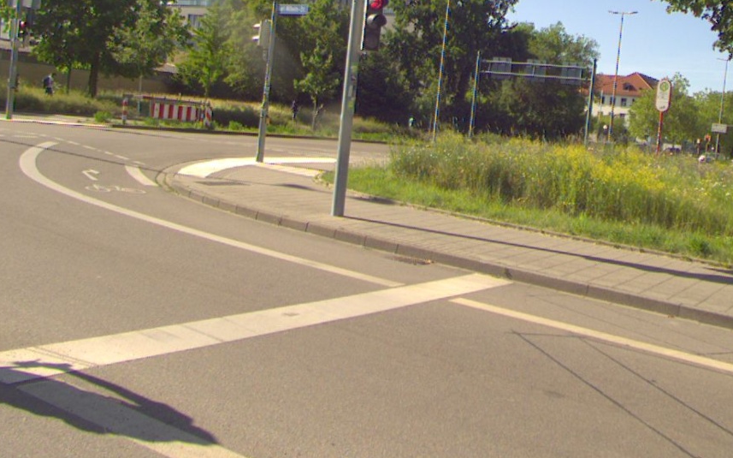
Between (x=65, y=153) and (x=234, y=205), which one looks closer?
(x=234, y=205)

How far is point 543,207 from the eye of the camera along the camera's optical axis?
14.4m

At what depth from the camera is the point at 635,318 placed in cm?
824

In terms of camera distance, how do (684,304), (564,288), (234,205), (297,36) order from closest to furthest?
1. (684,304)
2. (564,288)
3. (234,205)
4. (297,36)

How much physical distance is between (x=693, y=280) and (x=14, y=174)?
1041 cm

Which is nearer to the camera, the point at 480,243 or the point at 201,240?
the point at 201,240

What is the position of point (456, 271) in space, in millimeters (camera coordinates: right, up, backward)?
(1030, -460, -9696)

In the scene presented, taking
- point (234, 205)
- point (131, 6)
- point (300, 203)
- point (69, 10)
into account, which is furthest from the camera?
point (131, 6)

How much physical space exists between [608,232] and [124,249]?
7.09 metres

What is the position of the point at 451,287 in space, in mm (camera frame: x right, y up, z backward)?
(884, -568, -8766)

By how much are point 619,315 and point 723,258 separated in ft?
12.0

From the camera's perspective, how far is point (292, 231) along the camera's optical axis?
11476 mm

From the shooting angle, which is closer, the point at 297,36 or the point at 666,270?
the point at 666,270

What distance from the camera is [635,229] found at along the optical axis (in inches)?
491

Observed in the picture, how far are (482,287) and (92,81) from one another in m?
53.9

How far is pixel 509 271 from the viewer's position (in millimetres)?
9665

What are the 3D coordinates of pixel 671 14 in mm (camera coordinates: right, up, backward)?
(10252, 6927, -27177)

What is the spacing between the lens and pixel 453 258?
33.1 ft

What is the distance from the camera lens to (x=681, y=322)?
8337 millimetres

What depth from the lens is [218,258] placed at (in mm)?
8953

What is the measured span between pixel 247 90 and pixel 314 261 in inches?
2680

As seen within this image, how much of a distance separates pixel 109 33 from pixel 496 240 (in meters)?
44.9

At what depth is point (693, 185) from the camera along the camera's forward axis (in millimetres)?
15994
